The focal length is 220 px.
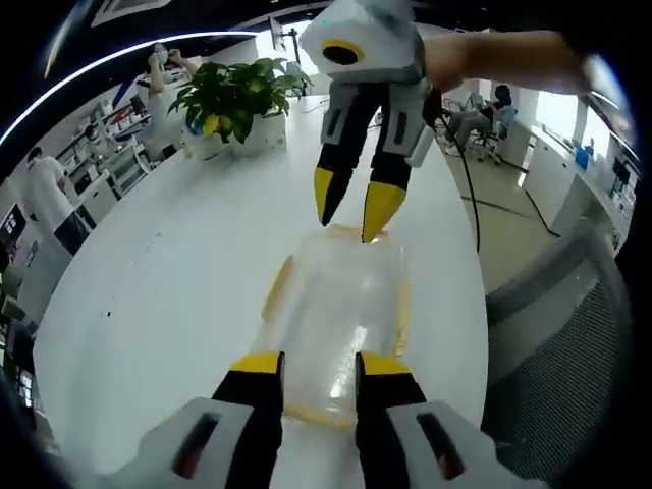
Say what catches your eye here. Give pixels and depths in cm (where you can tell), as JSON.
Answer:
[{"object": "clear plastic food container", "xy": [336, 326]}, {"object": "white table", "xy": [164, 306], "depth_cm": 25.9}, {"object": "potted plant", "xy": [229, 97], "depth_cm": 40.4}]

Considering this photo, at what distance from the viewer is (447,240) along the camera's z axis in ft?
0.968

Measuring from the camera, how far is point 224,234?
349 millimetres

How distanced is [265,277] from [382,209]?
0.194 metres

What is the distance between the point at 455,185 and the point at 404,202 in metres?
0.161

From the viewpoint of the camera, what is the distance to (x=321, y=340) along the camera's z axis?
0.219 m

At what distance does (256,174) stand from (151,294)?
0.359m

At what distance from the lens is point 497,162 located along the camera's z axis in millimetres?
2107

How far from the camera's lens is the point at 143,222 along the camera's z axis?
43.4cm

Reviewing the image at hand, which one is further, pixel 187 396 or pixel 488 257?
pixel 488 257

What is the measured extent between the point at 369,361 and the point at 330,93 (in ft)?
0.678

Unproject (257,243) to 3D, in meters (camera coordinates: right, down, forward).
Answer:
(-0.102, -0.012, 0.325)

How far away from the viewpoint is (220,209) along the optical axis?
0.404 m

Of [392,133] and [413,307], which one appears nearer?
[392,133]

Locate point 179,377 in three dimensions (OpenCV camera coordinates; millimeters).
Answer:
(-176, 155, 188)

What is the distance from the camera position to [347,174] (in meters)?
0.174

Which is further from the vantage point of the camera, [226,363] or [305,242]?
[305,242]

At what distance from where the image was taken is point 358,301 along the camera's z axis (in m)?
0.247
